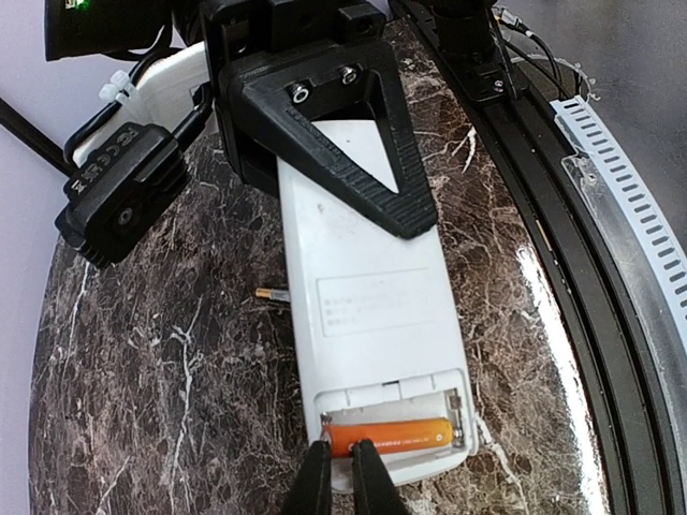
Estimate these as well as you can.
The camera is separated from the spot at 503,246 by 27 cm.
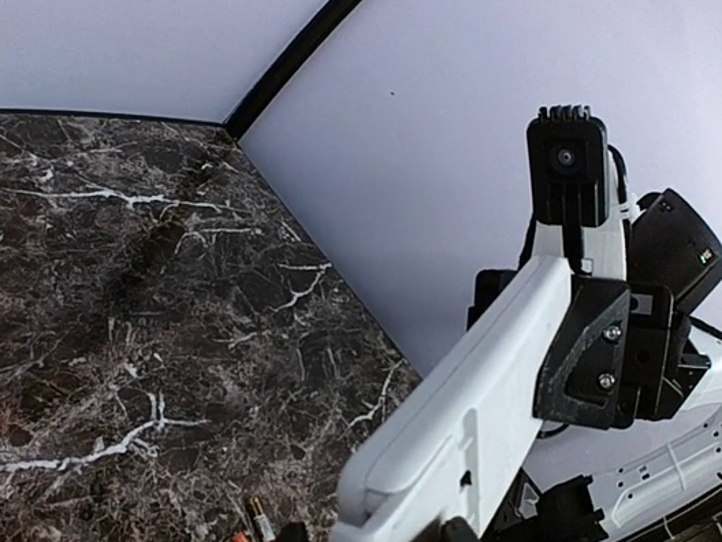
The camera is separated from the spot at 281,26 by 66 cm.
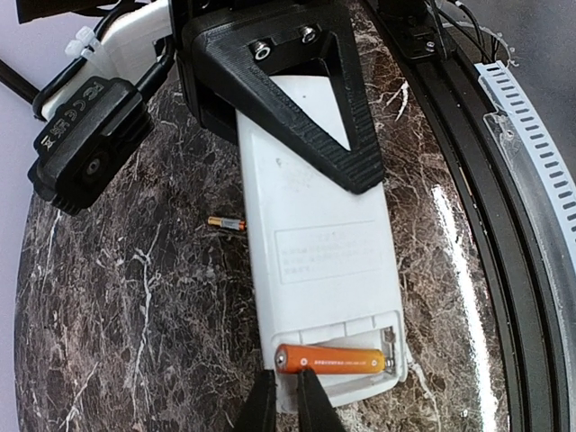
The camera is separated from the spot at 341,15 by 10 cm.
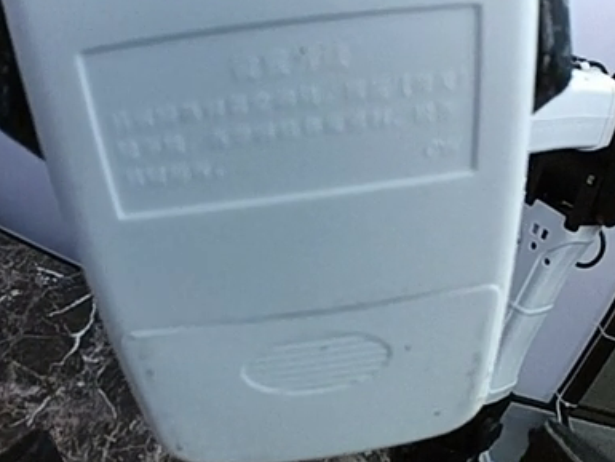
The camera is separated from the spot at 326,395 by 7 cm.
